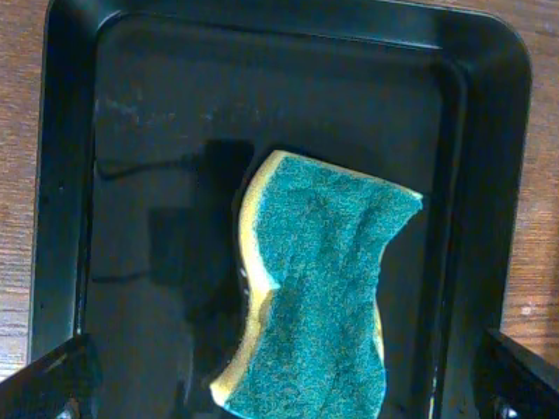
The smaller black tray at x=212, y=67 to the right of the gripper? Answer: no
The sponge at x=324, y=215 is the target. Which way does the smaller black tray at x=212, y=67 have to move in the image to reach it, right or left? Answer: right
To get the smaller black tray at x=212, y=67 onto the sponge at x=324, y=215, is the required image direction down or up? Answer: down
